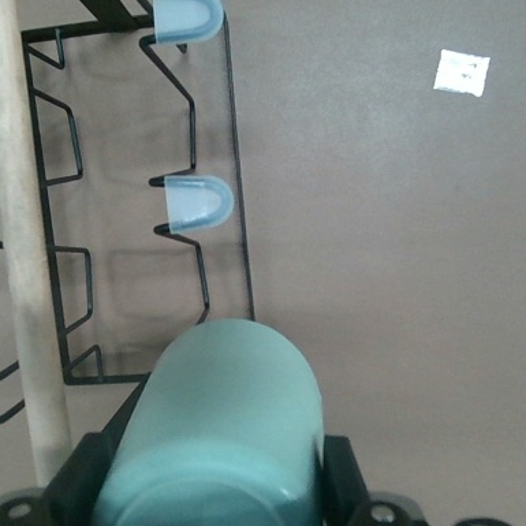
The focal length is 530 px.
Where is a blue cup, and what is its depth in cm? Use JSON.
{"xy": [211, 500], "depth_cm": 12.0}
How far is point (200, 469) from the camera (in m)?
0.120
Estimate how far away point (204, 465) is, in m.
0.120
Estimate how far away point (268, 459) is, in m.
0.123
